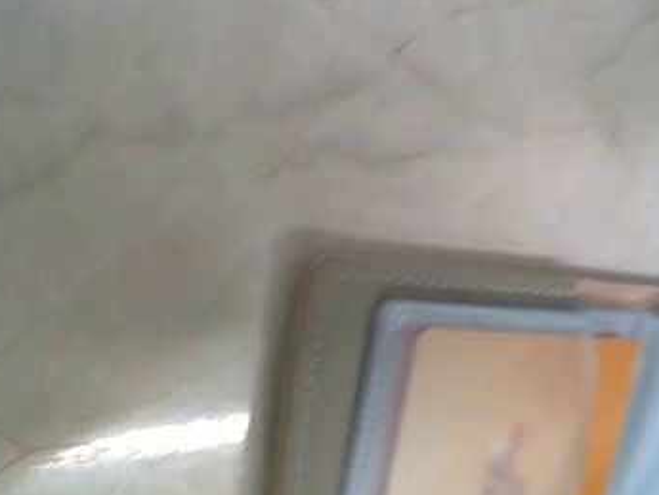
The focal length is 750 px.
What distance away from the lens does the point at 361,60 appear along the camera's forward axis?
0.120 metres

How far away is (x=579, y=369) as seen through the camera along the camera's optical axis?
0.142m

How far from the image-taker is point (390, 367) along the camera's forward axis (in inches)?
4.93

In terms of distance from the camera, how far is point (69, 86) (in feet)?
0.335

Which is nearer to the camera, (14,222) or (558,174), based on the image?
(14,222)

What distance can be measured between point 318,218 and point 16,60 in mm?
49

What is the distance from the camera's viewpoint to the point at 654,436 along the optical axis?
15.6 cm

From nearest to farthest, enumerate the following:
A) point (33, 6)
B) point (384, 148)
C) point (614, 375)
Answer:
1. point (33, 6)
2. point (384, 148)
3. point (614, 375)

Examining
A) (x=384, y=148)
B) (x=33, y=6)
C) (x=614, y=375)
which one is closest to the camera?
(x=33, y=6)

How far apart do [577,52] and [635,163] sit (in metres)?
0.028

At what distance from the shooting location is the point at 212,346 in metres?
0.118

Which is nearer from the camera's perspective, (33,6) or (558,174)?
(33,6)

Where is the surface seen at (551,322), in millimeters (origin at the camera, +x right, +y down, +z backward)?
(41, 14, -138)

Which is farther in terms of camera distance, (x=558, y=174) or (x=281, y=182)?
(x=558, y=174)

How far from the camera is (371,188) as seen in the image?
125mm

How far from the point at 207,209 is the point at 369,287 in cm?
3.0

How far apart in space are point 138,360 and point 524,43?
0.279 ft

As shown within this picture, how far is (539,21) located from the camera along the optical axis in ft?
0.438

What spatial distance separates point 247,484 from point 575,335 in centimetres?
6.7

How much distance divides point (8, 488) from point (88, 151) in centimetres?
5.0

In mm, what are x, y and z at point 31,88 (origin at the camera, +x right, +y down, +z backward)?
(-39, -21, -100)

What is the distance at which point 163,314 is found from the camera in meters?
0.114

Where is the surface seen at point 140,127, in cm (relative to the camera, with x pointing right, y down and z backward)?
(-2.7, -1.7, -10.7)
